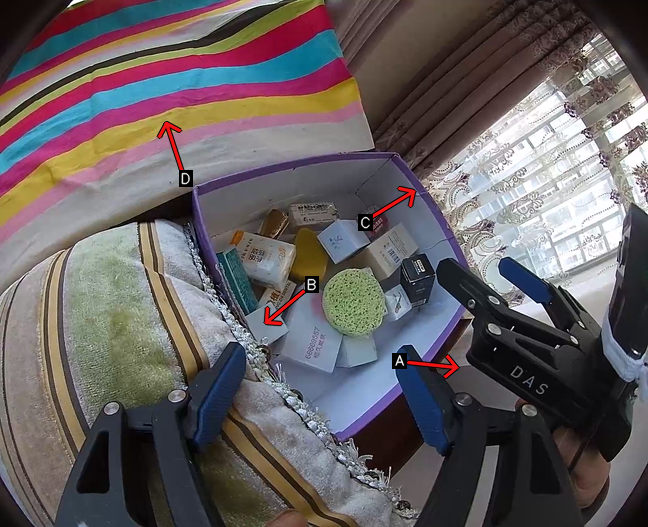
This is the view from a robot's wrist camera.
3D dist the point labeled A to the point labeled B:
96.7 centimetres
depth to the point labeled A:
89.4 centimetres
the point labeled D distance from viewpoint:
18.7 centimetres
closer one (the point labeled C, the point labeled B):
the point labeled B
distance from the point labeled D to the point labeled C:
34.5 centimetres
